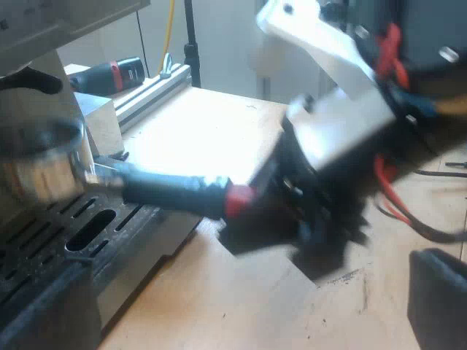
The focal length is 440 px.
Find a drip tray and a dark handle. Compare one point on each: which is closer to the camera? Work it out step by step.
Drip tray: at (122, 237), depth ≈ 38.4 cm
Dark handle: at (200, 196), depth ≈ 28.5 cm
Depths: 28.5 < 38.4
Closer to the camera: dark handle
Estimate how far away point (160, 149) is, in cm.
60.5
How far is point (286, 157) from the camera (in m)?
0.249
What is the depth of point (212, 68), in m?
1.398
